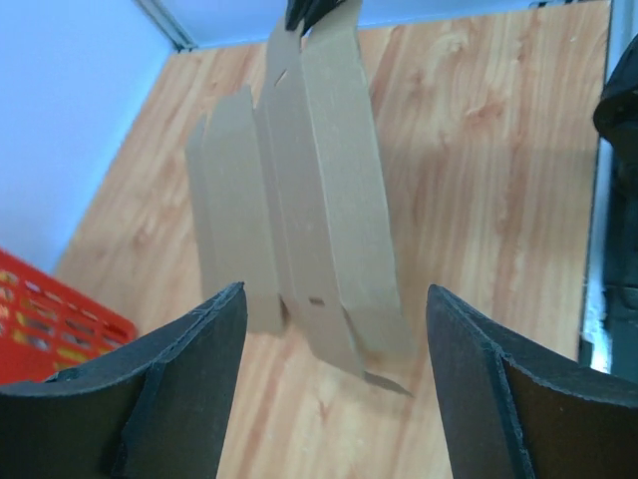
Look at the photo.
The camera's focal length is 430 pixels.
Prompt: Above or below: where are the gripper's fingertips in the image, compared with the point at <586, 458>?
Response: above

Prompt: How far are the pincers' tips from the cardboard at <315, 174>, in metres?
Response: 0.174 meters

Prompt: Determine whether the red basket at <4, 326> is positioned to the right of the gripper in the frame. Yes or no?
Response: no

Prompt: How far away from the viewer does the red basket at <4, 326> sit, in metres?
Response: 0.368 meters

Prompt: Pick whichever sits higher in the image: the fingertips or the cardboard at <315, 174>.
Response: the cardboard at <315, 174>

